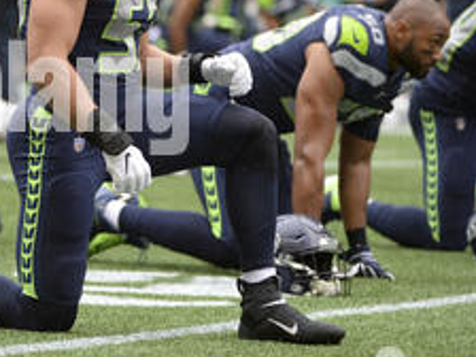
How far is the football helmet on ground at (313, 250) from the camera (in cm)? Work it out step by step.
Opposite edges: (304, 216), (304, 295)
Real span ≈ 27.6 cm
Apparent span = 295 - 216 = 79 px
Focal length ≈ 3150 px
Depth = focal length × real span / apparent span = 3150 × 27.6 / 79 = 1100.5 cm
